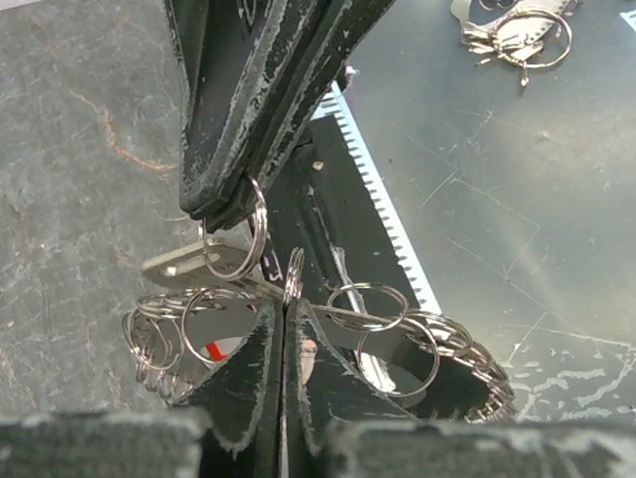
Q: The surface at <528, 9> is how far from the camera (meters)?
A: Depth: 0.635 meters.
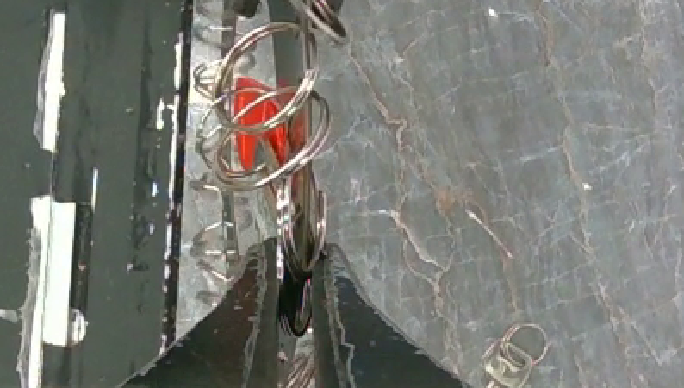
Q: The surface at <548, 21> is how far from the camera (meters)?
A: Depth: 0.407 meters.
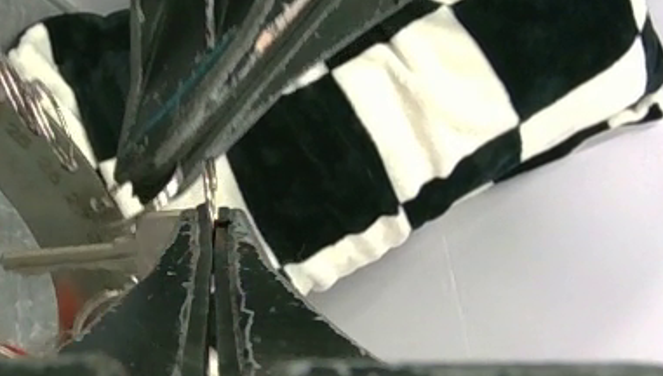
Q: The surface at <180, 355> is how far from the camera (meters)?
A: Depth: 0.078 meters.
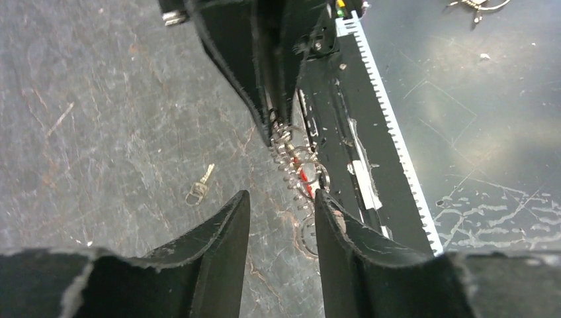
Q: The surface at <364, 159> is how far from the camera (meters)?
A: Depth: 0.402 meters.
